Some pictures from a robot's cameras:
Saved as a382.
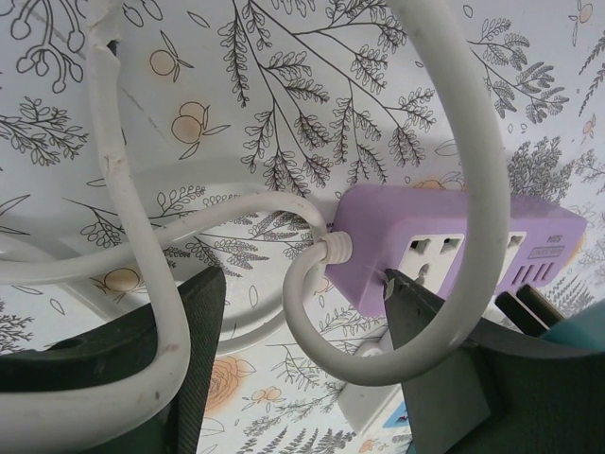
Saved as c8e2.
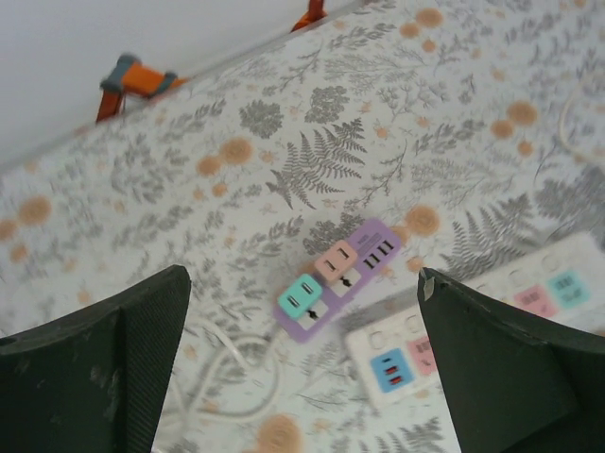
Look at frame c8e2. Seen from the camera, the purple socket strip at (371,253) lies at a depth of 40.7 cm.
